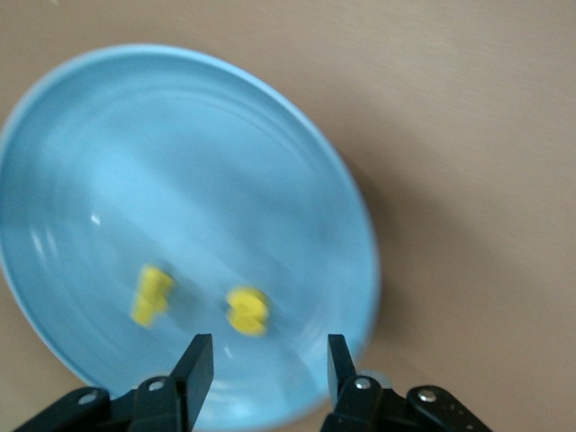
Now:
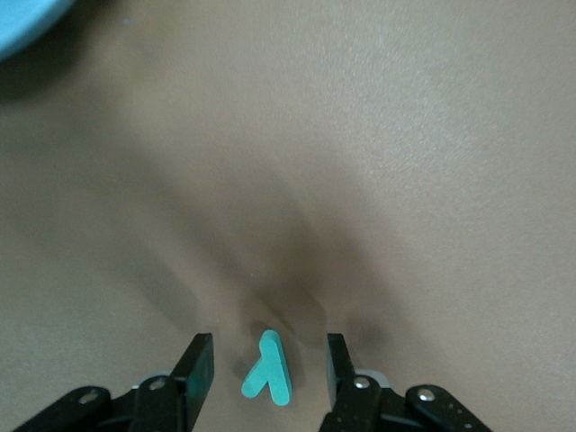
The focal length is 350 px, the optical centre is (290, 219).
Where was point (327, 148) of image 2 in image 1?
[561, 404]
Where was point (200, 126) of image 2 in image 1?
hidden
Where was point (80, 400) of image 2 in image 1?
on the gripper
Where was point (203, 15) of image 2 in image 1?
[430, 325]
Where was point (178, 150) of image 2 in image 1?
hidden
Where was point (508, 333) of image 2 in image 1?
out of view
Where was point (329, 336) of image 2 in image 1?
on the gripper
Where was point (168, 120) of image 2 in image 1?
hidden
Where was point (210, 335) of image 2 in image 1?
on the gripper
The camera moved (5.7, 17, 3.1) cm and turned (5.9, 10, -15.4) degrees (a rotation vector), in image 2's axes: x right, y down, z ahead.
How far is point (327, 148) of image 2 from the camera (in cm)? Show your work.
In image 1: (561, 404)
Lens distortion: small
Corrected for the turn = (561, 404) rotated by (-5.9, -10, 15.4) degrees = (430, 488)
Shift in y = 488 - 148 = 340 px
Pixels from centre = 488 - 219 = 269 px
Depth = (focal length * move down - pixels from centre * move ahead) / shift = (350 * 17 - 269 * 3.1) / 340 = (5950 - 833.9) / 340 = 5116.1 / 340 = 15.0 cm
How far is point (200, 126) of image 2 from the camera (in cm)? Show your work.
In image 1: hidden, so can't triangulate
Estimated depth ≈ 15.3 cm
